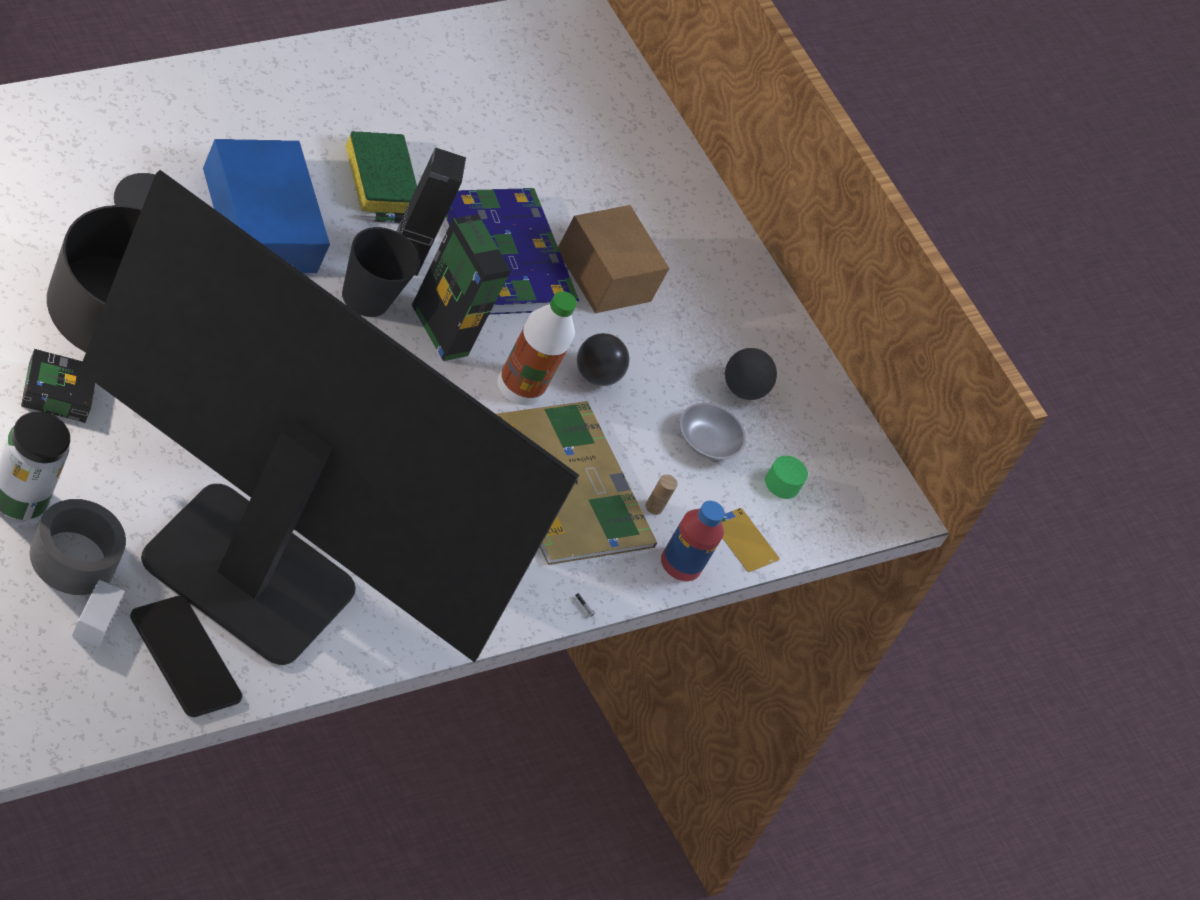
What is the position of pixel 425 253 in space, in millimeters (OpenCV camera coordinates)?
(-219, -246, 5069)

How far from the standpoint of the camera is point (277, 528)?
180.92 inches

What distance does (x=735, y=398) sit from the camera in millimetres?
5161

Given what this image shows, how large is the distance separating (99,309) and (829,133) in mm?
1003

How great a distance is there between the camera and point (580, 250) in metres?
5.167

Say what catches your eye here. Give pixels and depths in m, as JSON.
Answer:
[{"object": "jar", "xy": [32, 464], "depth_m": 4.573}, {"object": "phone", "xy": [186, 656], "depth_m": 4.607}]

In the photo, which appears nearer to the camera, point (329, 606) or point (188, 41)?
point (329, 606)

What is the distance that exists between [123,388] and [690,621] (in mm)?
1278

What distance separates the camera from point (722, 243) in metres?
5.325

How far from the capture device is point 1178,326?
22.481 ft

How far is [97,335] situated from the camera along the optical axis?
460.7cm

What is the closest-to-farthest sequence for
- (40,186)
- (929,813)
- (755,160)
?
(40,186) < (755,160) < (929,813)

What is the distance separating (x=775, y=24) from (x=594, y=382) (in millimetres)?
550

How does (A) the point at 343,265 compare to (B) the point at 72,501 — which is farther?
(A) the point at 343,265

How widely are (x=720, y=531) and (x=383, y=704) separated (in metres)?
1.039

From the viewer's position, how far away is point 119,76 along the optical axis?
5138 mm

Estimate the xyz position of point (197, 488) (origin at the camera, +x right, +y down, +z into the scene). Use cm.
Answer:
(-47.5, 4.5, 477.3)

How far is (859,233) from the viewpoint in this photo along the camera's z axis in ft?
16.973
